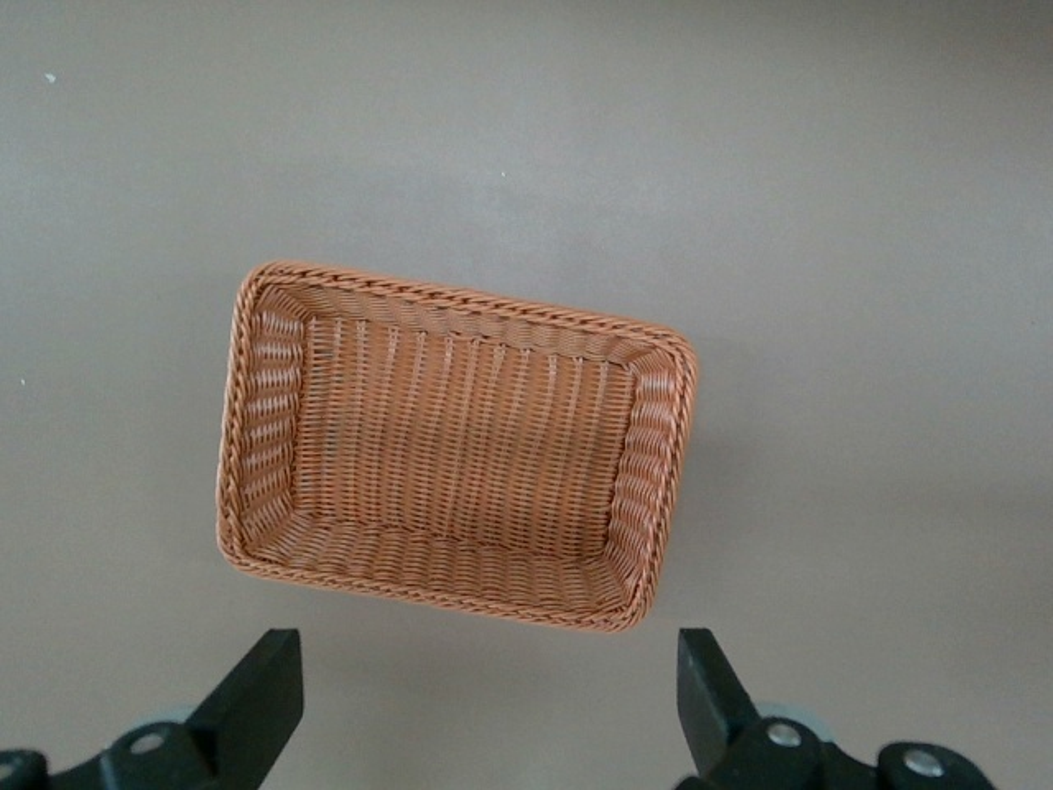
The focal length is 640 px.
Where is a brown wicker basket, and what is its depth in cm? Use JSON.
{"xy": [454, 448], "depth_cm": 53.7}
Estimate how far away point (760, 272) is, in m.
0.523
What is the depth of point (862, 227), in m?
0.519
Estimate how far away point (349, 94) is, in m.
0.501
